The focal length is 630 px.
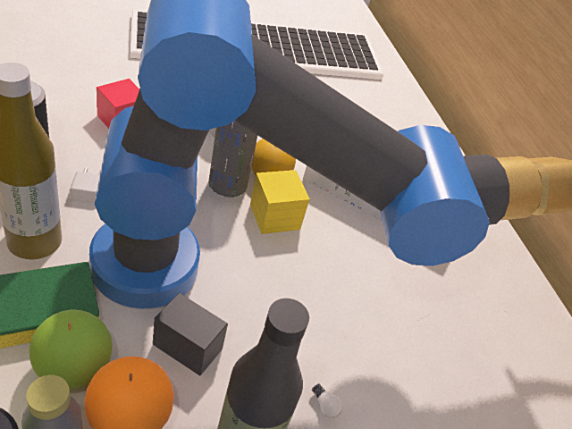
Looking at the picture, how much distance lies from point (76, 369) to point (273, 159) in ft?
1.243

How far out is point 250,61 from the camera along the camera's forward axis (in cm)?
49.9

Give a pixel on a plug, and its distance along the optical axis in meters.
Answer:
(84, 186), 0.787 meters

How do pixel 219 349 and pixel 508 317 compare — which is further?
pixel 508 317

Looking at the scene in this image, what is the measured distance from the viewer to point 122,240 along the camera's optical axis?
0.667 metres

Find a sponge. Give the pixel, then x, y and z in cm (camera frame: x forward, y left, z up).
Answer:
(30, 301), at (65.2, 26.0, -8.9)

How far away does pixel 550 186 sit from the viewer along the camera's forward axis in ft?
2.024

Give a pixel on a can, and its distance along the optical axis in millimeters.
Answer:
[231, 160], 797 millimeters

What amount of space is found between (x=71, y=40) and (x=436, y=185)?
2.362ft

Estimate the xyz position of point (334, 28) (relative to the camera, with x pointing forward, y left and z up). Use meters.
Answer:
(1.224, -0.094, 0.361)

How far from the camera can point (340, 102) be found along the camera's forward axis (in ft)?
1.803

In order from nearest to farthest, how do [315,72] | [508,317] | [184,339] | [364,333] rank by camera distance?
[184,339], [364,333], [508,317], [315,72]

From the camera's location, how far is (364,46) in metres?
1.165

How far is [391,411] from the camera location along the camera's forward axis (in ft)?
2.209

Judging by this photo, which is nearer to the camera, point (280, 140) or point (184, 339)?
point (280, 140)

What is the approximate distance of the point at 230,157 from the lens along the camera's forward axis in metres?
0.795

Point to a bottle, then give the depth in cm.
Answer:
(268, 373), 47.8 cm

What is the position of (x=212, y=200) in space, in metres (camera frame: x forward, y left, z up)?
(0.840, 0.097, 0.018)

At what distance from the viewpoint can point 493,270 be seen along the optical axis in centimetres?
85.0

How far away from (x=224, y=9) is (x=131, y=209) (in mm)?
208

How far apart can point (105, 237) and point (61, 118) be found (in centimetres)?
26.3
